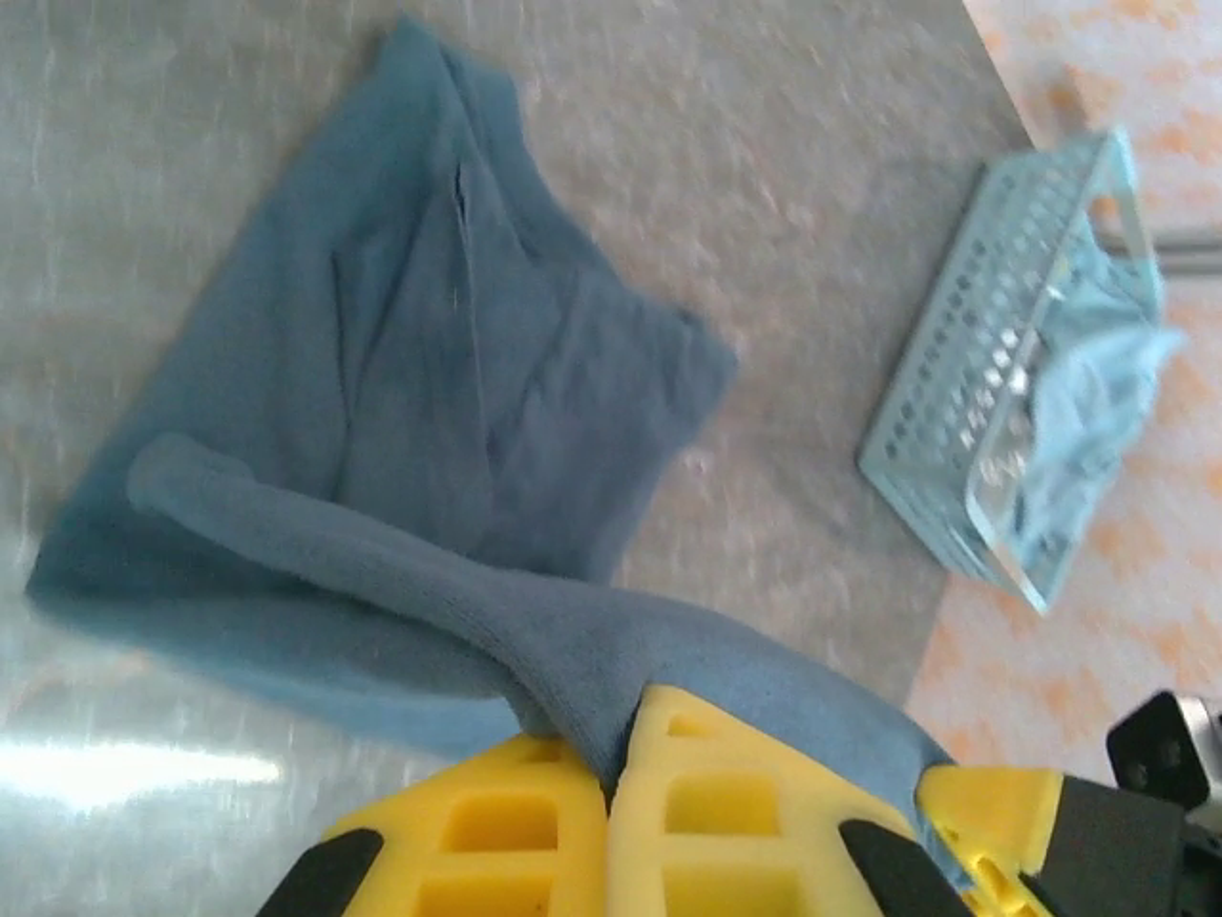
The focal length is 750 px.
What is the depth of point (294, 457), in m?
0.27
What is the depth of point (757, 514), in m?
0.45
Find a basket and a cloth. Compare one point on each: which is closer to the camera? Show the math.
Basket: pixel (940, 449), depth: about 46.6 cm
Cloth: pixel (367, 497), depth: about 28.5 cm
Compare the depths: 28.5 < 46.6
Closer to the camera: cloth
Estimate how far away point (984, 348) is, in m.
0.48
